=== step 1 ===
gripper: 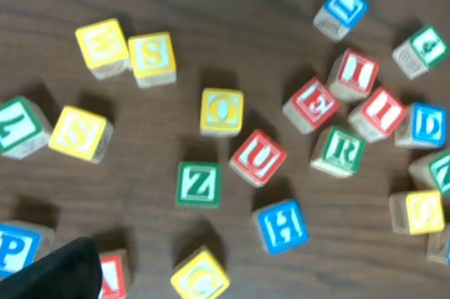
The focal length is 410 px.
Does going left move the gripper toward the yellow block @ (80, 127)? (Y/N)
Y
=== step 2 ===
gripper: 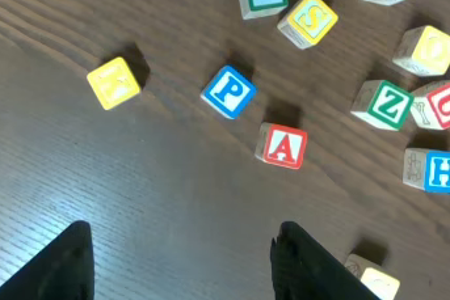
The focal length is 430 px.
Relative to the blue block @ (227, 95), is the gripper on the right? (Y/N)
N
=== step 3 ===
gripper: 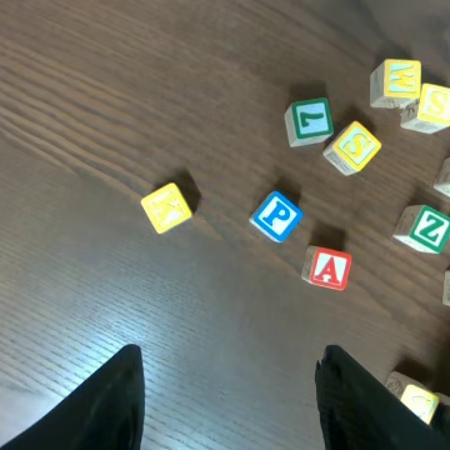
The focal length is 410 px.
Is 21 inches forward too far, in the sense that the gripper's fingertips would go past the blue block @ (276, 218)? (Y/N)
Y
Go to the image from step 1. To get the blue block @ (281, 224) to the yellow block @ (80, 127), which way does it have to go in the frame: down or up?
Up
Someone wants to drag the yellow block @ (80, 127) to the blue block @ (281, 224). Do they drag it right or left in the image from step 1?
Right
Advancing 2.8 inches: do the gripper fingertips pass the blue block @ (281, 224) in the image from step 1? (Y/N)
N
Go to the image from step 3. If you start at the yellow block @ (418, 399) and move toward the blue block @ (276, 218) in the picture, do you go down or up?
Up
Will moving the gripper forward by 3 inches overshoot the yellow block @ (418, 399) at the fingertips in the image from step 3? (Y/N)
N
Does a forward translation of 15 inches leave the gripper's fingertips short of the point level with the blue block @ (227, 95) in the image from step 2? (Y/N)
N
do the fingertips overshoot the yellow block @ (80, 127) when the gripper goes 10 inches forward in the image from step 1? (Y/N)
Y
